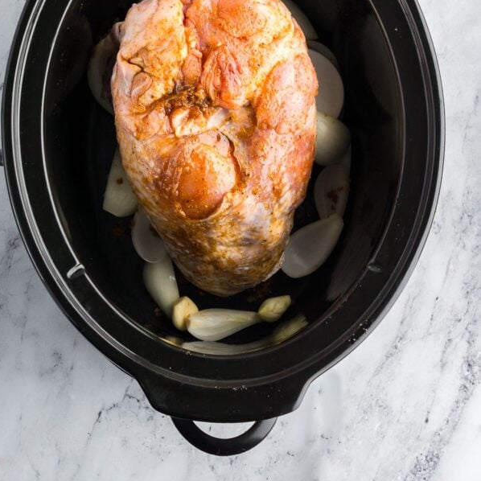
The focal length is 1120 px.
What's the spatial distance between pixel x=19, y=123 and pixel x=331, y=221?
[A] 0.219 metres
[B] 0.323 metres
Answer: A
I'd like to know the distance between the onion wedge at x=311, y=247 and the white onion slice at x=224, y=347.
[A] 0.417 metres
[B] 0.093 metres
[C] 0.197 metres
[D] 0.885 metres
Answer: B
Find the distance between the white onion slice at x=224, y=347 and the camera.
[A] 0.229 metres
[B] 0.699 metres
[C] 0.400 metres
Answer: B
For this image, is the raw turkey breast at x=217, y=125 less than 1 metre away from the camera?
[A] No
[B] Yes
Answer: B
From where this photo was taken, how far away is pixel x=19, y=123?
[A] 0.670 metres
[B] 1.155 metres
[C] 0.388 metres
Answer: A
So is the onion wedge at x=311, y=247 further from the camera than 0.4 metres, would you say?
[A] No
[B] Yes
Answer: B
